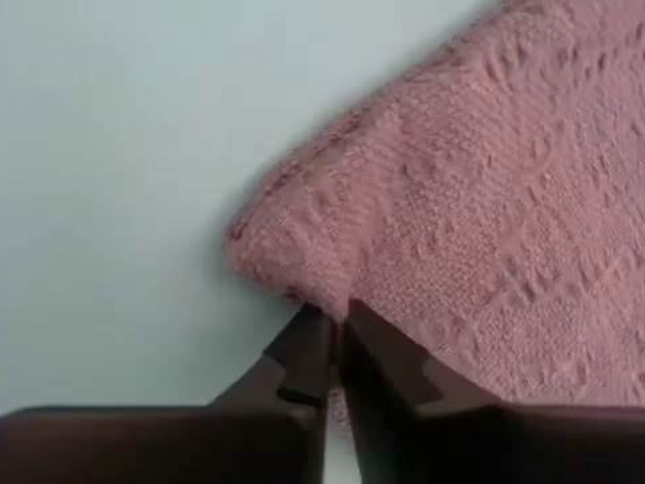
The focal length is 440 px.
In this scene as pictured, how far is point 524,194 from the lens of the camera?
129 millimetres

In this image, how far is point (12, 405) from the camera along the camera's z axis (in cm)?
8.7

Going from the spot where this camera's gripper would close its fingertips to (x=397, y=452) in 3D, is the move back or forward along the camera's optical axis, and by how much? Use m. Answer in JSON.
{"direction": "back", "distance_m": 0.047}

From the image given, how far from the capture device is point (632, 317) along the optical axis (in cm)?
14.8

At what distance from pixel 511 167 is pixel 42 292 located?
12.5cm

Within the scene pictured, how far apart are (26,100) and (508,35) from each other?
12.7 cm

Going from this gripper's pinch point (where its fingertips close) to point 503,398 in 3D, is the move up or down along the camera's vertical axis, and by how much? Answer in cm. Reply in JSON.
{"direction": "down", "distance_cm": 2.7}

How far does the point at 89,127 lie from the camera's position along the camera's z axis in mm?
96

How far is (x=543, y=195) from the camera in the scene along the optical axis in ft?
0.43

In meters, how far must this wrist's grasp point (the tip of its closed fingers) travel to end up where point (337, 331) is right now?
0.02

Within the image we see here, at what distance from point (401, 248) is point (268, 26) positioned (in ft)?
0.23

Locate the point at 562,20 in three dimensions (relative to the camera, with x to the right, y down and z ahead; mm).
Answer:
(70, -65, 133)

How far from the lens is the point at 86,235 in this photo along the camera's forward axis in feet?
0.31

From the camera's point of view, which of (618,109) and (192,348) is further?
(618,109)

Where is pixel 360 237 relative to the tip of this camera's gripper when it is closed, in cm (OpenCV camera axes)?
(0.8, -2.0, 0.1)

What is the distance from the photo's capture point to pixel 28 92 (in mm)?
91

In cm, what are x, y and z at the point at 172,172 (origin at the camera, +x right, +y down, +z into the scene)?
(-3.7, -1.7, 10.4)

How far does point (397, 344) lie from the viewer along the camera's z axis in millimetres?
79

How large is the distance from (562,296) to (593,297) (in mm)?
13

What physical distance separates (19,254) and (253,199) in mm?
54

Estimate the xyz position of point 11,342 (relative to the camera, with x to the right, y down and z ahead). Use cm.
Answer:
(-6.7, 2.2, 8.8)

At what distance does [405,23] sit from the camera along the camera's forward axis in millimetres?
135

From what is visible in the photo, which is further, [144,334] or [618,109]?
[618,109]

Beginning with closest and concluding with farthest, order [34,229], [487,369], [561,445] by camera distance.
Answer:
[561,445] → [34,229] → [487,369]

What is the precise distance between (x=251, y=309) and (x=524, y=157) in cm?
8.8

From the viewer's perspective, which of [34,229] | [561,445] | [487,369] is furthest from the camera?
[487,369]
